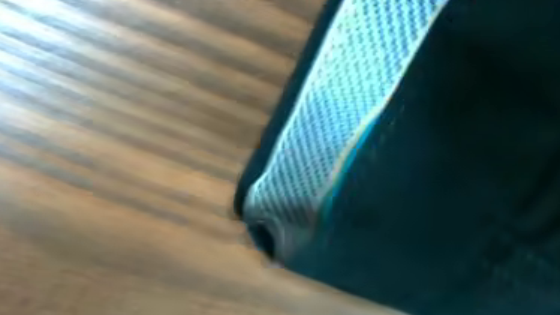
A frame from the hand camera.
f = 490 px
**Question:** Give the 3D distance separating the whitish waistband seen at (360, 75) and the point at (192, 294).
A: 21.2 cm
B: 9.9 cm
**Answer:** B: 9.9 cm

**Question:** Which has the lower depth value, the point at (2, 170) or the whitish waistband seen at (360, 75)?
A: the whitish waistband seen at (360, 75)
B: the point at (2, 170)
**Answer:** A: the whitish waistband seen at (360, 75)

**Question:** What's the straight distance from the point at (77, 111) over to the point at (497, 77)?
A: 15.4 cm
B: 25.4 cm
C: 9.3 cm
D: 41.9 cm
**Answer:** C: 9.3 cm

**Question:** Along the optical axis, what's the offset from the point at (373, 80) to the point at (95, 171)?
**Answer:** 2.5 cm

